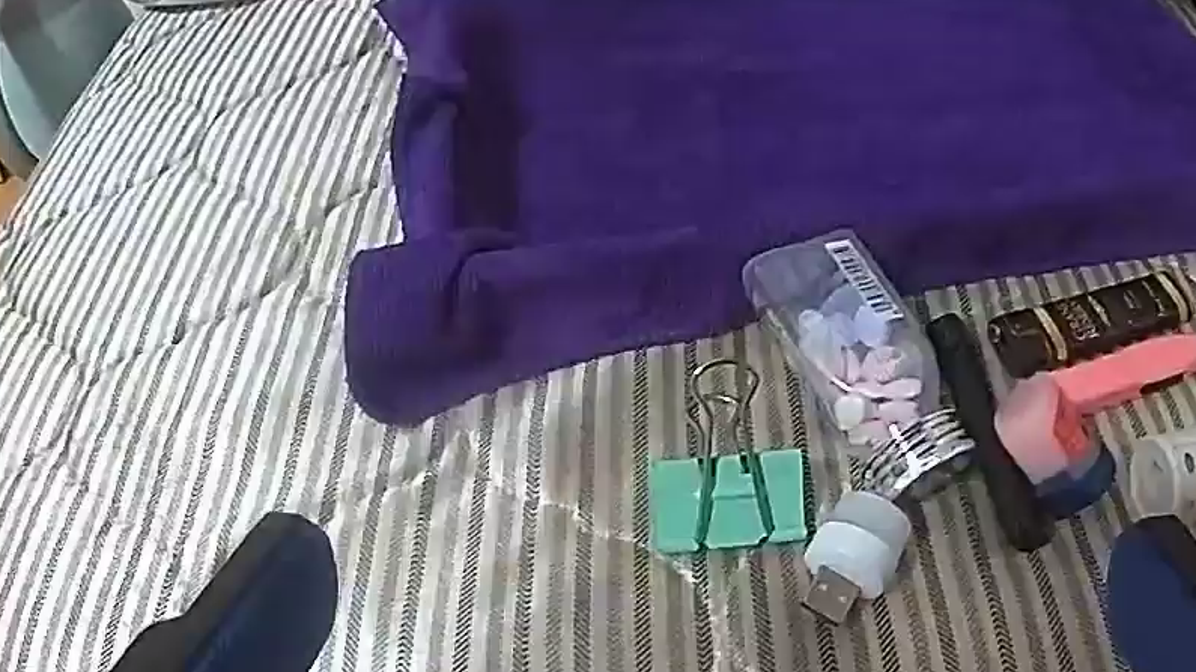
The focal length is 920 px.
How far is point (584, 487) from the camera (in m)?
0.259
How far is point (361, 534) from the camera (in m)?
0.245
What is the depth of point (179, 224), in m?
0.334
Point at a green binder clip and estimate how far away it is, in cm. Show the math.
Location: (718, 499)
Edges: (656, 460), (800, 450)
Size in the image = √((800 − 656)² + (460 − 450)²) = 144 px
Actual size ≈ 4.0 cm
Distance from the camera = focal length × actual size / size in the image = 920 × 4.0 / 144 = 25.6 cm
